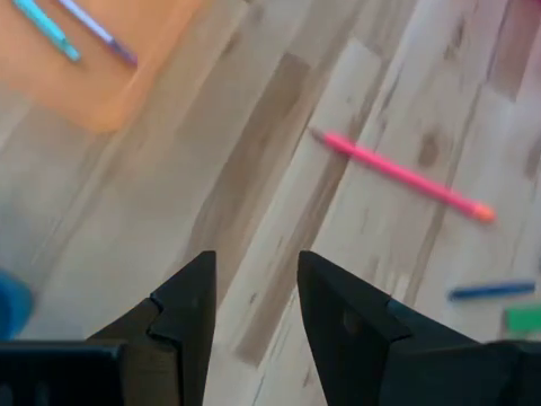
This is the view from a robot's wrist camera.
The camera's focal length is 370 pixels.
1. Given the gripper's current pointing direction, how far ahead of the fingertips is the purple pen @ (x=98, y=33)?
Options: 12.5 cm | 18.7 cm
18.7 cm
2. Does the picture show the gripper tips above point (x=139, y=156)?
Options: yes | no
no
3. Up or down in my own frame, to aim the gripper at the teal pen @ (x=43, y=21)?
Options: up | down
up
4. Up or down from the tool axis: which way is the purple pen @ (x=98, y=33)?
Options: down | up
up
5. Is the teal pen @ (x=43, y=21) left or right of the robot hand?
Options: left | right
left
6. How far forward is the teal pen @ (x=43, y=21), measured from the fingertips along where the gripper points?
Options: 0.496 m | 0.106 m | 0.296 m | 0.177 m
0.177 m
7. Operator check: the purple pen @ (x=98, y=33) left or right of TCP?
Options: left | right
left
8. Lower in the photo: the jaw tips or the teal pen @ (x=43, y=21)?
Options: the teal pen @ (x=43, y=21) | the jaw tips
the jaw tips
